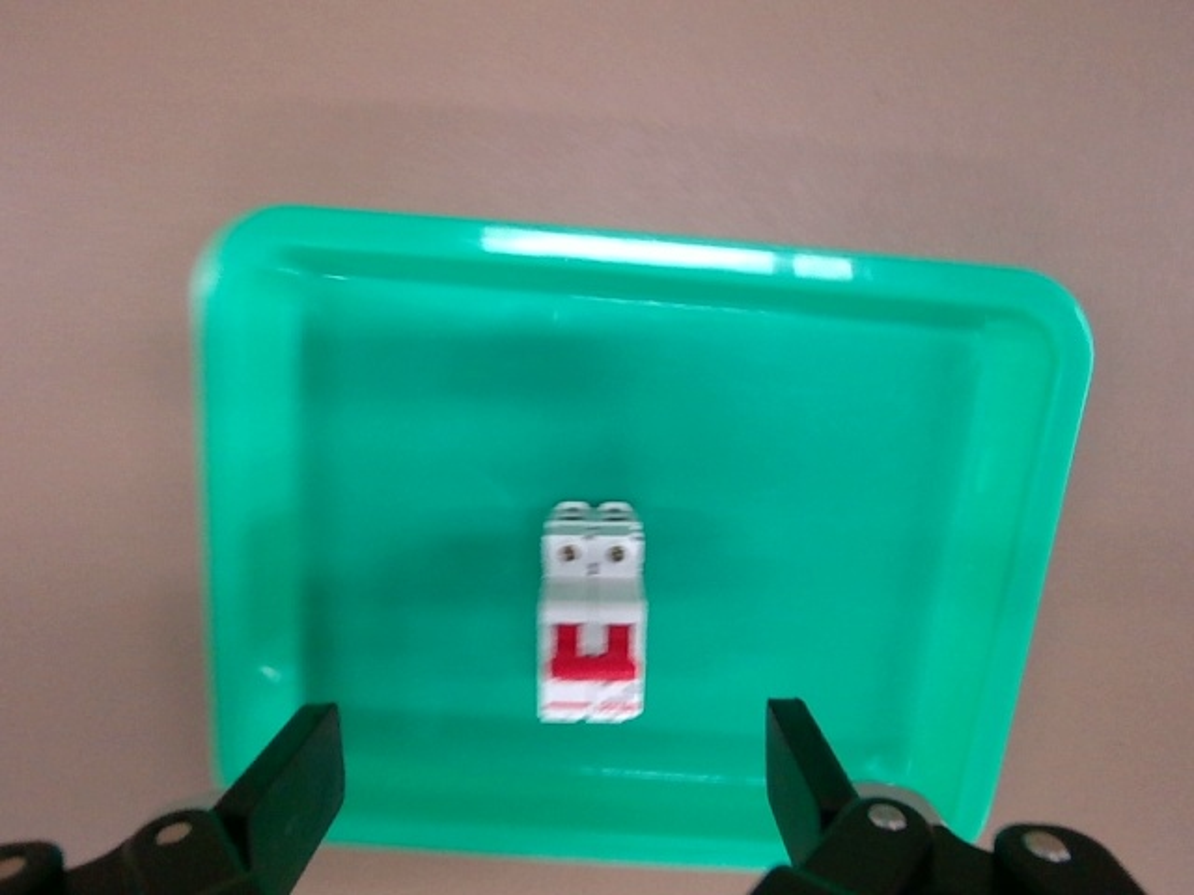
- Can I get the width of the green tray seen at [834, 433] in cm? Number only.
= 33.3
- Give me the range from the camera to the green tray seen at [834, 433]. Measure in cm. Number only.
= 30.2
